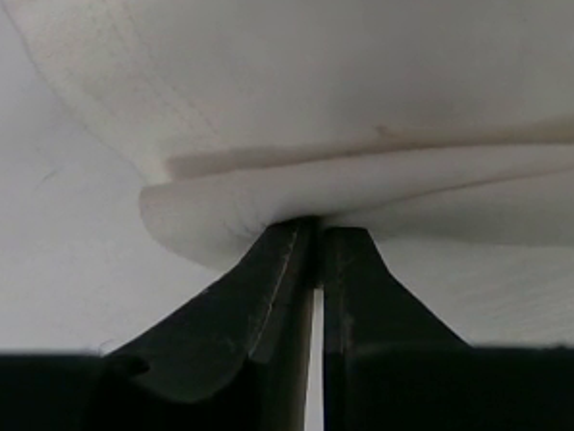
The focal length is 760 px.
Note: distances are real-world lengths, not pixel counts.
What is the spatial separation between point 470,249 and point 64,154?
0.269ft

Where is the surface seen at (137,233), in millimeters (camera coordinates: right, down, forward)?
(-31, 3, 162)

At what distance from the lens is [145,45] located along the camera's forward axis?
0.429 feet

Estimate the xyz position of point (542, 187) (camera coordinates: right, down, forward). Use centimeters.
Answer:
(4.5, -0.5, 12.8)

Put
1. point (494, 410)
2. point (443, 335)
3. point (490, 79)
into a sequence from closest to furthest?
point (494, 410) → point (443, 335) → point (490, 79)

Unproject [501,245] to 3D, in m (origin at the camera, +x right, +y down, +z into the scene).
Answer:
(0.041, 0.006, 0.142)

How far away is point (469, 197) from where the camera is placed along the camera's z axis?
13.3 centimetres

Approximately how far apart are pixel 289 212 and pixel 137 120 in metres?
0.033

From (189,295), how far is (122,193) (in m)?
0.030

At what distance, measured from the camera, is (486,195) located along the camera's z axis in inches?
5.20

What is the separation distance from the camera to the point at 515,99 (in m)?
0.121

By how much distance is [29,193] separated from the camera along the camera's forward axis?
0.162 metres

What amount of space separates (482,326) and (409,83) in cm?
6.0

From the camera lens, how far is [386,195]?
0.136 m

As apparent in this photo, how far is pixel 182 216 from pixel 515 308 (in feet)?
0.229

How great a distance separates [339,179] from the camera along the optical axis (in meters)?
0.136

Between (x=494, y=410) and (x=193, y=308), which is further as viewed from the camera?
(x=193, y=308)

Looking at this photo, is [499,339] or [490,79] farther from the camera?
[499,339]

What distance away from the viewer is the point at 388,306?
96 millimetres

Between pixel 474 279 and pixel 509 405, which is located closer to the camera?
pixel 509 405

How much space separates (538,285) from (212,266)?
0.220 feet

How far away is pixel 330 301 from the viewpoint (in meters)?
0.100

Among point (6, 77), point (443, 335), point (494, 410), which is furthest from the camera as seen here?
point (6, 77)
